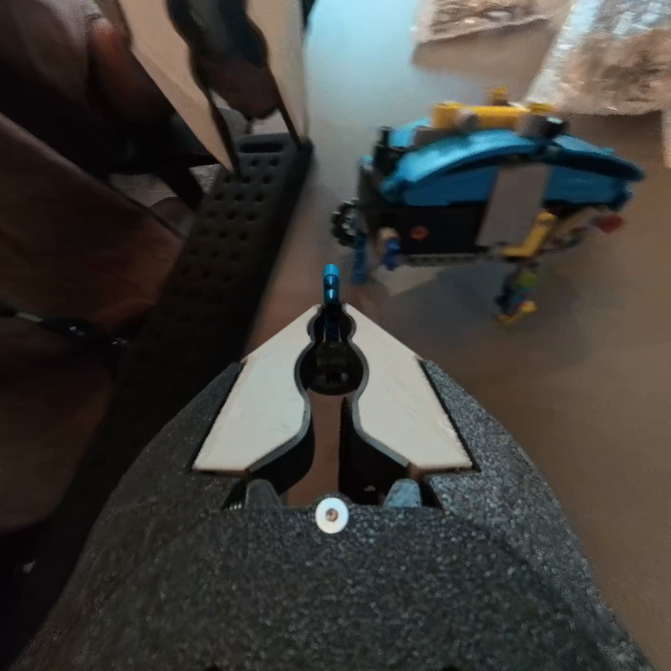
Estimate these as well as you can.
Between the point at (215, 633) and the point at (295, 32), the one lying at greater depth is the point at (295, 32).
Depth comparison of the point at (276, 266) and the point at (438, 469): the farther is the point at (276, 266).
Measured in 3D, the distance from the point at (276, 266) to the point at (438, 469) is twenty-three centimetres.
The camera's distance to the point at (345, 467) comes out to nineteen centimetres.
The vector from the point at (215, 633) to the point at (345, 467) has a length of sixteen centimetres.
